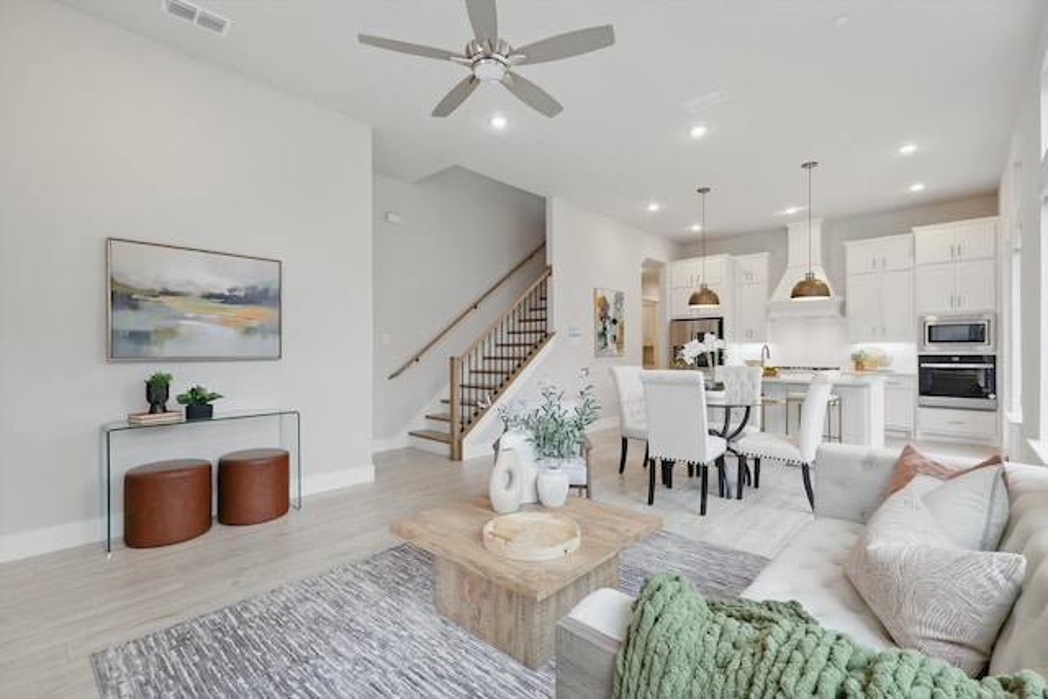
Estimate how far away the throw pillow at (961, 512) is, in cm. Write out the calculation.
Edges: (916, 487), (1007, 488)
True span ≈ 26.8 cm
Span in the image = √((1007 - 916)² + (488 - 487)²) = 91 px
Focal length ≈ 480 px
Depth = focal length × true span / span in the image = 480 × 26.8 / 91 = 141.4 cm
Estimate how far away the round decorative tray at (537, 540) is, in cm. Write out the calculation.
Edges: (481, 536), (581, 536)
True span ≈ 39.5 cm
Span in the image = 581 - 481 = 100 px
Depth = focal length × true span / span in the image = 480 × 39.5 / 100 = 189.6 cm
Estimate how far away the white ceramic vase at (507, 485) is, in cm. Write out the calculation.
Edges: (505, 449), (504, 514)
True span ≈ 30.8 cm
Span in the image = √((505 - 504)² + (514 - 449)²) = 65 px
Depth = focal length × true span / span in the image = 480 × 30.8 / 65 = 227.4 cm
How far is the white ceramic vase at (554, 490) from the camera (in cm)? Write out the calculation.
Edges: (552, 468), (552, 508)
True span ≈ 19.4 cm
Span in the image = 508 - 468 = 40 px
Depth = focal length × true span / span in the image = 480 × 19.4 / 40 = 232.8 cm
